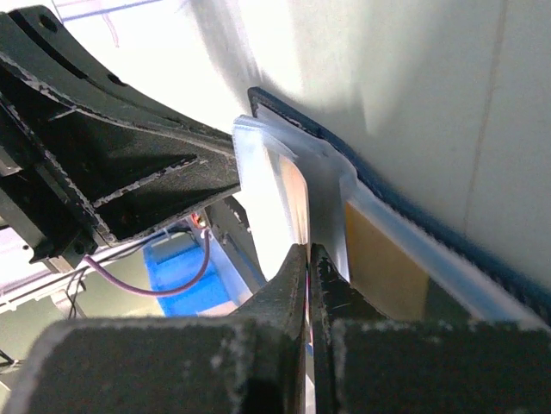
**Question:** Estimate how far from the lens the surface at [489, 260] is. (in millimetres)
**Answer:** Approx. 82mm

**Question:** Camera-wise, the surface at [151, 279] or the surface at [400, 203], which is closer?
**Answer:** The surface at [400, 203]

**Question:** What's the depth of the surface at [326, 297] in this frame? (in millimetres)
**Answer:** Approx. 89mm

**Question:** How far from the camera would you say the surface at [409, 69] is? (in millimetres)
**Answer:** Approx. 82mm

**Question:** Please tell me the depth of the surface at [405, 311] as seen from the camera. (in millimetres)
**Answer:** Approx. 114mm

**Question:** If I'm looking through this camera, how far away is the surface at [214, 61]? (in millimetres)
**Answer:** Approx. 212mm

